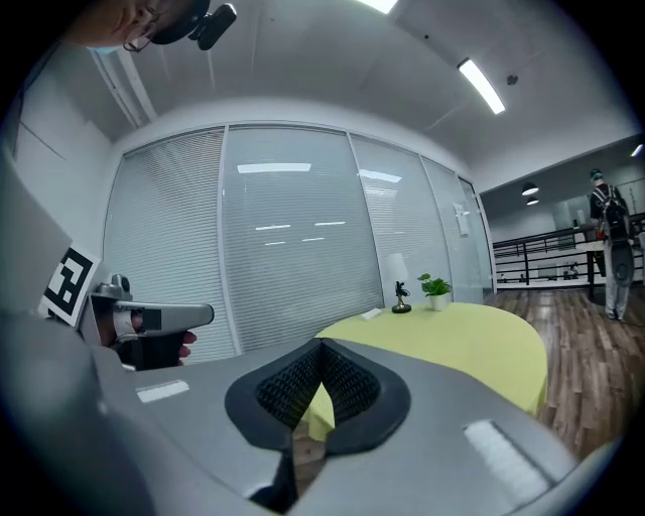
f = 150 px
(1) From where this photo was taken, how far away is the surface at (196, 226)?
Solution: 80.0 centimetres
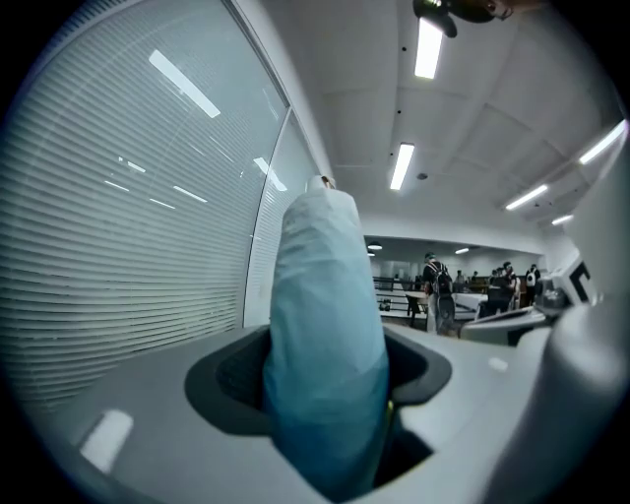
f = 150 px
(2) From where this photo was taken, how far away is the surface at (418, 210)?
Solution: 346.4 centimetres
